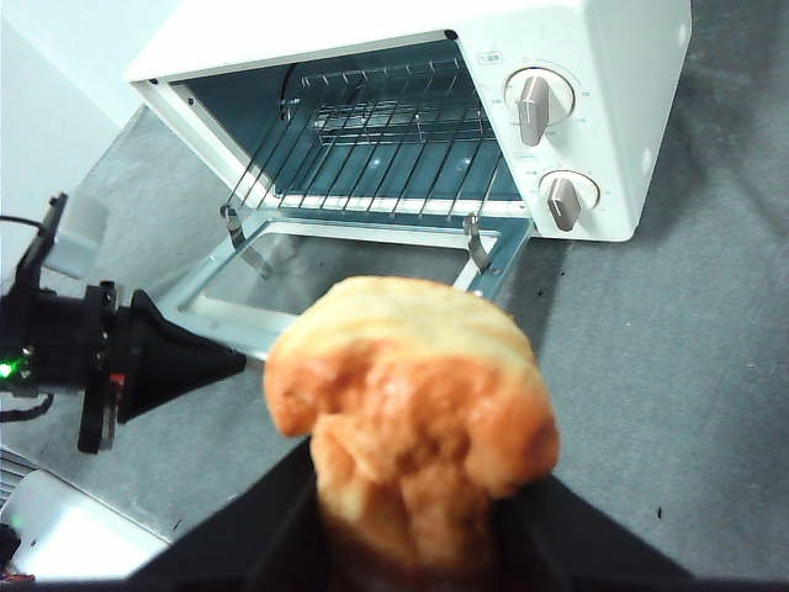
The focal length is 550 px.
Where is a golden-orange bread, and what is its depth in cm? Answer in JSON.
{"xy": [413, 413], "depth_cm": 7.8}
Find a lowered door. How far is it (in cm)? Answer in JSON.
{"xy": [297, 278], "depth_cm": 53.1}
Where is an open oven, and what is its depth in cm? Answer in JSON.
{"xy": [617, 111], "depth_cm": 29.2}
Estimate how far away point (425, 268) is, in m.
0.47
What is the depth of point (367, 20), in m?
0.30
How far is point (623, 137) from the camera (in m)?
0.31
